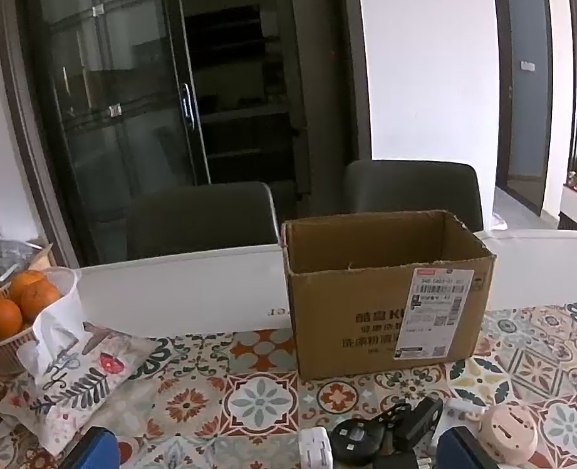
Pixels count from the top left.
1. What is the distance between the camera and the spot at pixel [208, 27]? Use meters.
1.96 m
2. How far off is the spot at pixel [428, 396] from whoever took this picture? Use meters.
0.38 m
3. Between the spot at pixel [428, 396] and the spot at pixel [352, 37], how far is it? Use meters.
1.43 m
